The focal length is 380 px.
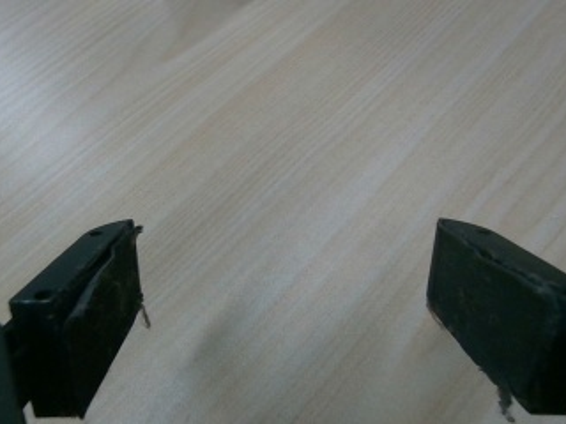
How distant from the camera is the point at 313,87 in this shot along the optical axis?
18.2 cm

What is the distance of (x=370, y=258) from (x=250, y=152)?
0.068 meters

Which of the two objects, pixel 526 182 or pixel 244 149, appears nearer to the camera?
pixel 526 182

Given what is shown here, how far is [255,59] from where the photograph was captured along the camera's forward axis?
7.80 inches

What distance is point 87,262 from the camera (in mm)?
72

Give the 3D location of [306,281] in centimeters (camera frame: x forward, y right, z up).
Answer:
(13.3, 0.8, -2.4)

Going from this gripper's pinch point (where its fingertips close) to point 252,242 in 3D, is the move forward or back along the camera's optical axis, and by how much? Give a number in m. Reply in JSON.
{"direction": "forward", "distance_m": 0.030}

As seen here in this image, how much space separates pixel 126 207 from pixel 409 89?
13.4 cm

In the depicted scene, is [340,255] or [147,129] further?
[147,129]

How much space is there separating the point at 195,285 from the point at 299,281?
1.48 inches

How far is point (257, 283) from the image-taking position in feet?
0.442

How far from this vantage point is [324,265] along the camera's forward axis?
0.136m

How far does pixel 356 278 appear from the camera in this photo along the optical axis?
0.434 ft

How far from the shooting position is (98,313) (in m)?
0.072

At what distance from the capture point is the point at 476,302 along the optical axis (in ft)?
0.269

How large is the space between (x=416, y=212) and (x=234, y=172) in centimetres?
7.3

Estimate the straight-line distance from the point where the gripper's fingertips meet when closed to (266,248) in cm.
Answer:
3.0

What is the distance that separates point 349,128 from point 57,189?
13.5 centimetres

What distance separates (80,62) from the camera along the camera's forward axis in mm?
218

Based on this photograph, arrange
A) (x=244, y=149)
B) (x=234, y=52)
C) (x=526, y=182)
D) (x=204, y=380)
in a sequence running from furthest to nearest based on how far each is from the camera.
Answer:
(x=234, y=52)
(x=244, y=149)
(x=526, y=182)
(x=204, y=380)

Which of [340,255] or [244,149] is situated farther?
[244,149]

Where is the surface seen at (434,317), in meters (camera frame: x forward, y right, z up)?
(0.122, 0.047, -0.033)

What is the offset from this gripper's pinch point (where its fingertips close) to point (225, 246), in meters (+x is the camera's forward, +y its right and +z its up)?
(0.031, -0.024, -0.007)

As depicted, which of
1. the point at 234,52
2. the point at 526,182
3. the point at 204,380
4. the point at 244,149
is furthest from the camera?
the point at 234,52

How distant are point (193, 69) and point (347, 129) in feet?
0.302

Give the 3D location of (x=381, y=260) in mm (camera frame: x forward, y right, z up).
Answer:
(134, 33, -17)

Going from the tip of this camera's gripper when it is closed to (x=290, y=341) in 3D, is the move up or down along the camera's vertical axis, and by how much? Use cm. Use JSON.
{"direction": "down", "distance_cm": 3.5}
